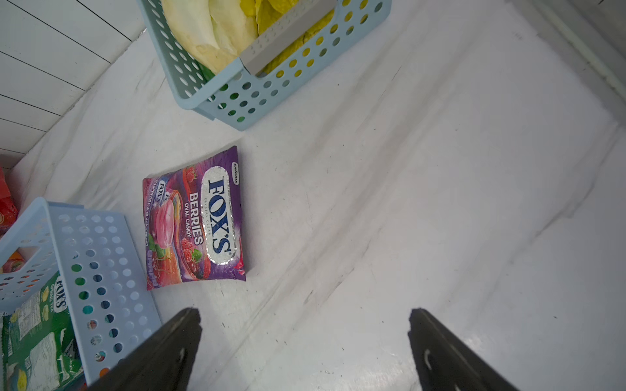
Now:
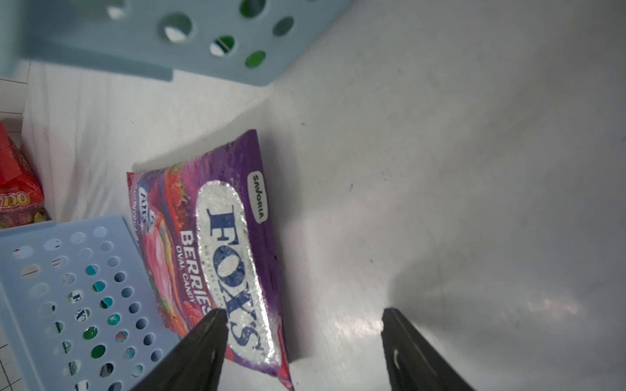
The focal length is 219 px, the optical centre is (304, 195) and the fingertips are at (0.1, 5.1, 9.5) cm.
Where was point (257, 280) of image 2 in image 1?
[232, 210]
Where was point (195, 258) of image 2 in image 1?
[197, 206]
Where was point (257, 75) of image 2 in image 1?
[240, 125]
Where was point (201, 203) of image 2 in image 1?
[206, 177]
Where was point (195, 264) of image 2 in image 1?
[196, 210]
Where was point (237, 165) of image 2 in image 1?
[227, 159]
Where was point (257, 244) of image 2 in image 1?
[233, 193]
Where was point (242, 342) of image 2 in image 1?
[218, 250]
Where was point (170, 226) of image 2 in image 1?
[182, 194]
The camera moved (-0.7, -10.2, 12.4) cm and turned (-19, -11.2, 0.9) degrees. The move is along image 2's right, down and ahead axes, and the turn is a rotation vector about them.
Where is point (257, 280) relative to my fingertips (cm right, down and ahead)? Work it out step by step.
Same point in image 1: (232, 210)
Lens distortion: small
With the camera's turn undone = (232, 210) rotated by (19, 11.2, -0.9) degrees = (276, 138)
Disparity in y = 138 - 280 = -142 px
Pixels from centre = 138 - 195 = -57 px
Depth = (focal length * move down - pixels from centre * move ahead) / disparity = (219 * (-10.2) - (-57) * 12.4) / (-142) = (-2233.8 - (-706.8)) / (-142) = -1527 / (-142) = 10.8 cm
Right of the camera: about -2.3 cm
Down from the camera: about 3.9 cm
Offset = (right, down, depth) - fingertips = (-2.3, 3.9, 10.8) - (0.1, 5.1, 9.5) = (-2.4, -1.2, 1.3) cm
Would the fingertips close on that exact spot? no
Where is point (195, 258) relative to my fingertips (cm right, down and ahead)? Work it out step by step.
Same point in image 1: (197, 206)
Lens distortion: small
With the camera's turn undone = (197, 206) rotated by (19, 11.2, -0.9) degrees = (243, 135)
Disparity in y = 135 - 258 = -123 px
Pixels from centre = 135 - 195 = -60 px
Depth = (focal length * move down - pixels from centre * move ahead) / disparity = (219 * (-10.2) - (-60) * 12.4) / (-123) = (-2233.8 - (-744)) / (-123) = -1489.8 / (-123) = 12.1 cm
Right of the camera: about -6.0 cm
Down from the camera: about 3.2 cm
Offset = (right, down, depth) - fingertips = (-6.0, 3.2, 12.1) - (0.1, 5.1, 9.5) = (-6.1, -1.9, 2.6) cm
Would the fingertips close on that exact spot? no
